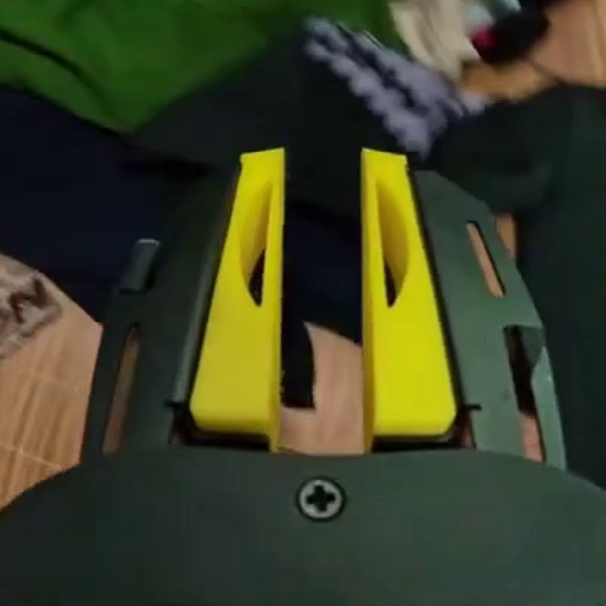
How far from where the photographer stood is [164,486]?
59 mm

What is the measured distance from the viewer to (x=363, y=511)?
5.7 centimetres

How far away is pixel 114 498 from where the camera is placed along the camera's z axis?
0.189ft

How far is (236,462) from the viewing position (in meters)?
0.062

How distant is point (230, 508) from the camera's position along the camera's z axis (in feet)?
0.190

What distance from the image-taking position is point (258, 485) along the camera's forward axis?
60mm

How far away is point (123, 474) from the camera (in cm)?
6.0

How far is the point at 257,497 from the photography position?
5.9cm

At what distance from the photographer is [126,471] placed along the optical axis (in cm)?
6.0
